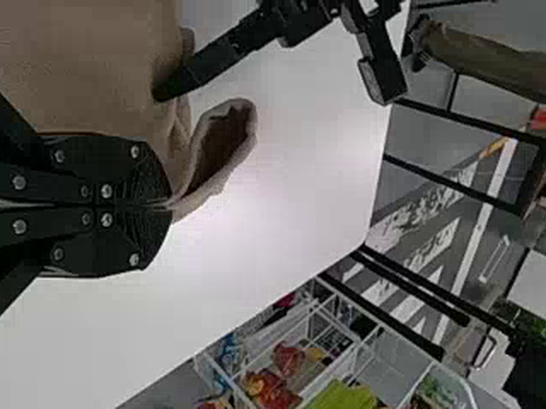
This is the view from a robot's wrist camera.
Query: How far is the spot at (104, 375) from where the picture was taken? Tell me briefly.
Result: Along the camera's viewing axis, the spot at (104, 375) is 48.7 cm out.
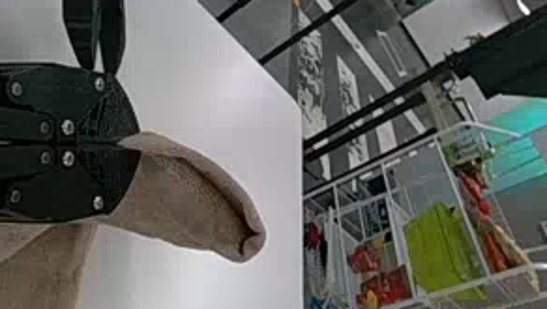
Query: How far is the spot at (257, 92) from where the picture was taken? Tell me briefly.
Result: Along the camera's viewing axis, the spot at (257, 92) is 89.9 cm out.
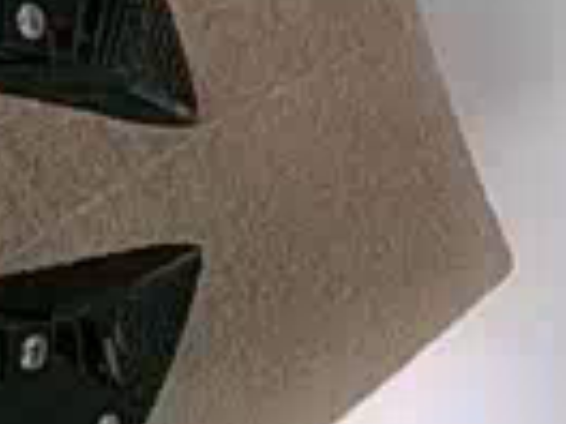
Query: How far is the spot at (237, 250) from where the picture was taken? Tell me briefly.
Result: Along the camera's viewing axis, the spot at (237, 250) is 28.5 cm out.
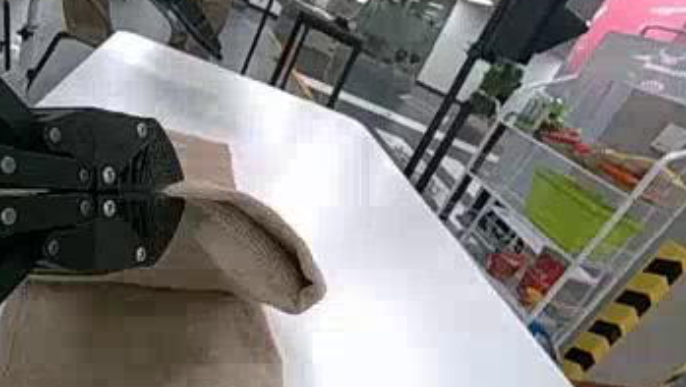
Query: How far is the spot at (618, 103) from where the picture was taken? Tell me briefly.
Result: Along the camera's viewing axis, the spot at (618, 103) is 226.0 cm out.
